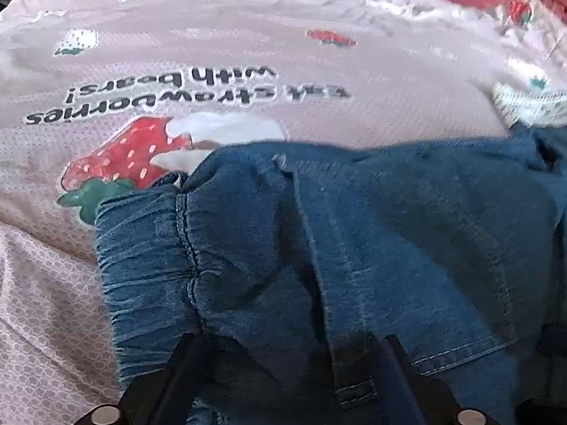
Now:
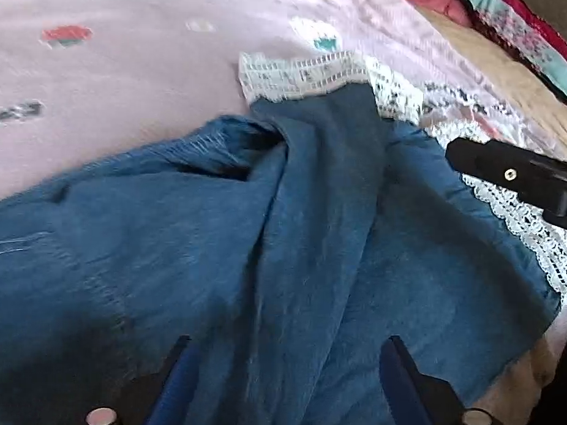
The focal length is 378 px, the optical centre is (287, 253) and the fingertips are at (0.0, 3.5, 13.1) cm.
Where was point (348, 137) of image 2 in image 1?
out of view
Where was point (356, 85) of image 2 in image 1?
out of view
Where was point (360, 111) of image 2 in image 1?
out of view
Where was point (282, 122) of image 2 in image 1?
[555, 142]
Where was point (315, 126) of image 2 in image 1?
out of view
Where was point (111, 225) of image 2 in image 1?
[480, 188]
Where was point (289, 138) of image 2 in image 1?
[564, 154]
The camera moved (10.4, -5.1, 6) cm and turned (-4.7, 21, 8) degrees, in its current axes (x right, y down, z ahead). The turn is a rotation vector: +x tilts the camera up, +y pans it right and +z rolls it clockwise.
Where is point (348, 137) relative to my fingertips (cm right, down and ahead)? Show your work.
Match in image 1: out of view, so can't triangulate
Depth ≈ 23.8 cm
Right of the camera ≈ 4.1 cm
Down from the camera ≈ -7.7 cm
Offset = (right, down, depth) − fingertips = (4.1, -7.7, 23.8) − (0.0, 3.5, 13.1) = (4.1, -11.2, 10.7) cm
Between the fingers? no
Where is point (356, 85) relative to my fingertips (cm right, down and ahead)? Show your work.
Match in image 1: out of view, so can't triangulate
Depth ≈ 29.0 cm
Right of the camera ≈ 5.8 cm
Down from the camera ≈ -14.1 cm
Offset = (right, down, depth) − fingertips = (5.8, -14.1, 29.0) − (0.0, 3.5, 13.1) = (5.8, -17.6, 15.9) cm
Between the fingers? no
